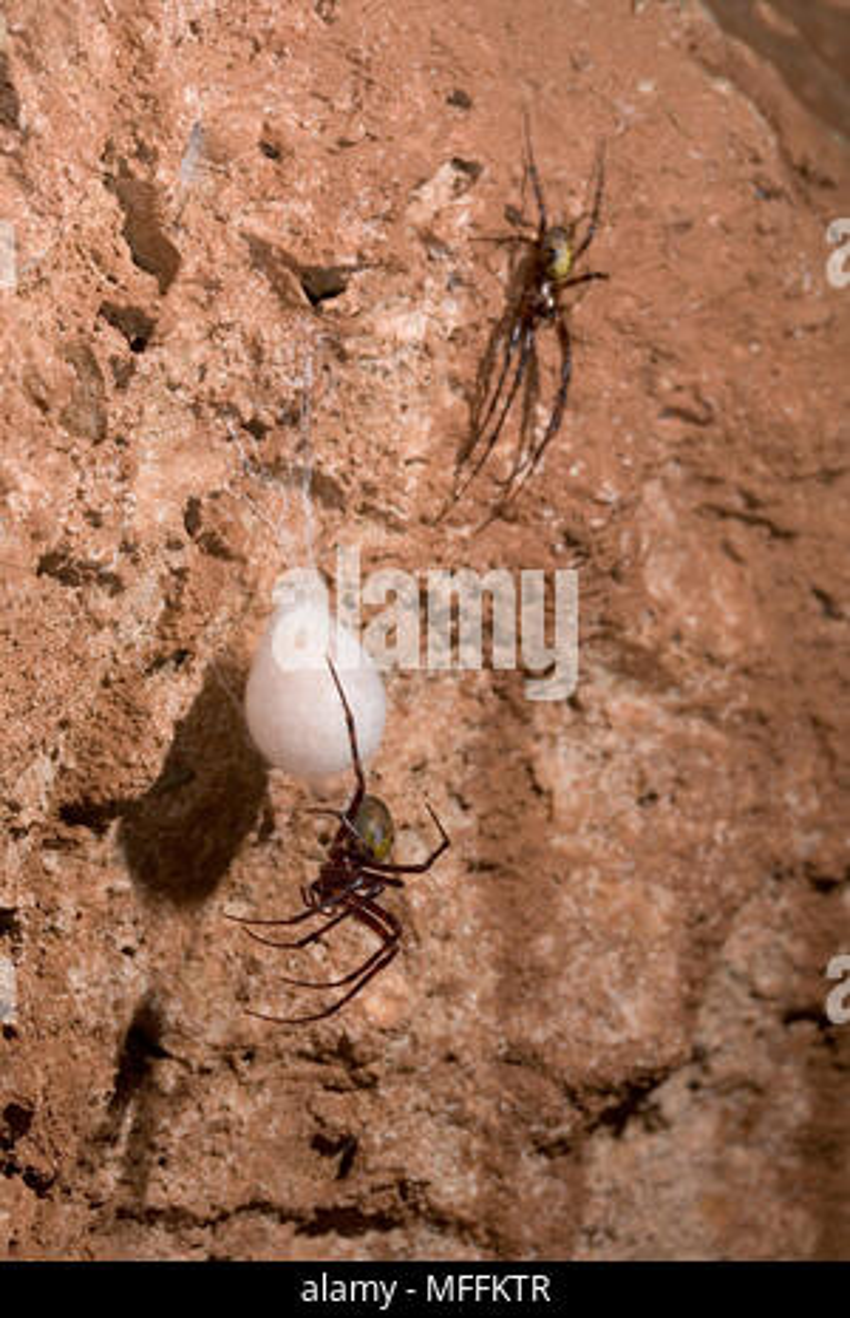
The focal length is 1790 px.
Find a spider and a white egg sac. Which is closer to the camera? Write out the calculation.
Spider: pixel (522, 338), depth: about 26.9 cm
White egg sac: pixel (313, 693), depth: about 24.3 cm
Compare the depths: 24.3 < 26.9
Closer: white egg sac
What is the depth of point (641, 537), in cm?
28.2
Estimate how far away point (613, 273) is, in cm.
27.6
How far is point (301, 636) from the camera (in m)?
0.24
